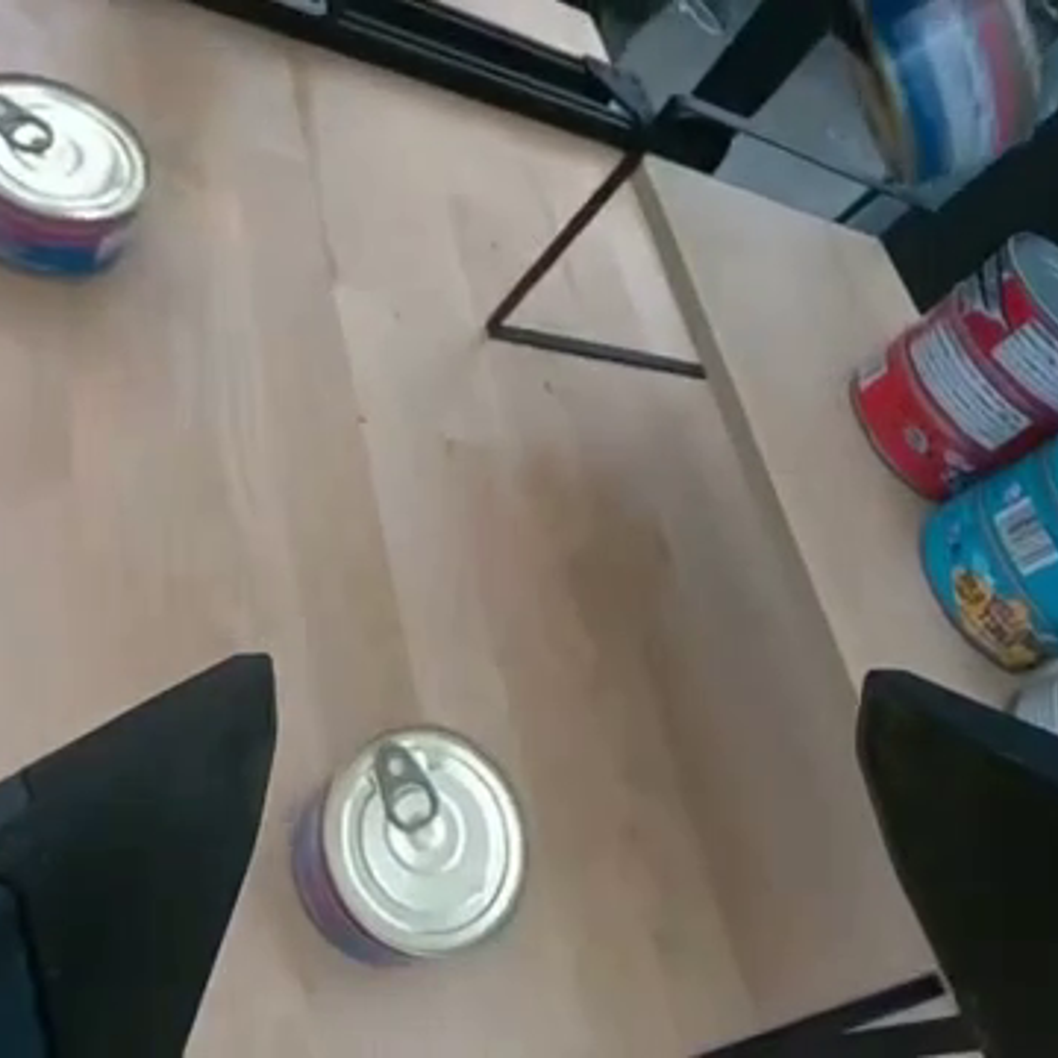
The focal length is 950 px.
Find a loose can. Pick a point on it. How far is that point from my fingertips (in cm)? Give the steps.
Where the fingertips would meet: at (580, 697), depth ≈ 10.9 cm
Loose can: at (412, 841), depth ≈ 35.0 cm
Ahead = object depth - fingertip depth = 35.0 - 10.9 = 24.1 cm
Right of the fingertips ≈ -3.9 cm
Down from the fingertips ≈ 9.5 cm
Total distance = sqrt(ahead^2 + right^2 + down^2) = sqrt(24.1^2 + (-3.9)^2 + 9.5^2) = 26.2 cm
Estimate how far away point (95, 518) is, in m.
0.39
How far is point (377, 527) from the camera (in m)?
0.47
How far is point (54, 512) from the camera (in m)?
0.38
